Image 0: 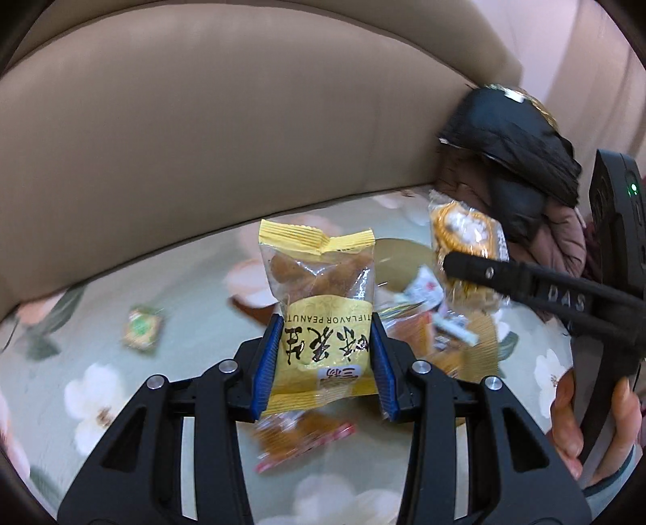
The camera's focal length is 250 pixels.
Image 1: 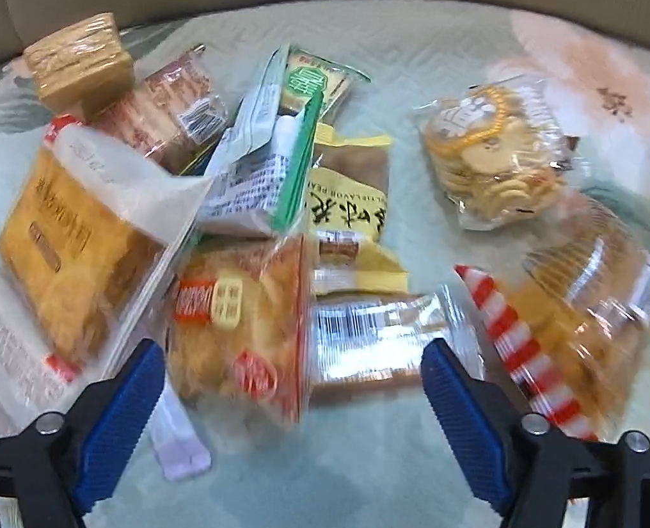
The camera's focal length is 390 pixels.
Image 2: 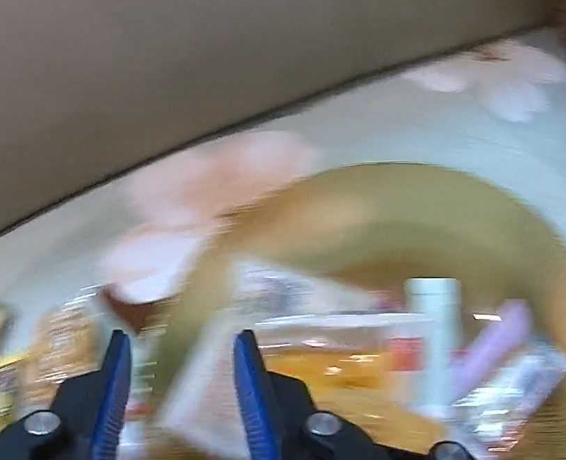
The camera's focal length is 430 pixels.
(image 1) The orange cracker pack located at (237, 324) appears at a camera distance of 13.3 cm.
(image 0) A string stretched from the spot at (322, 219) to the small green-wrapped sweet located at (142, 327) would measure 32.5 cm.
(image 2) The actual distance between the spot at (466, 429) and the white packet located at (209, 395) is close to 14.5 cm.
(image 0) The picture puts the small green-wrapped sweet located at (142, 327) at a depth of 23.5 cm.
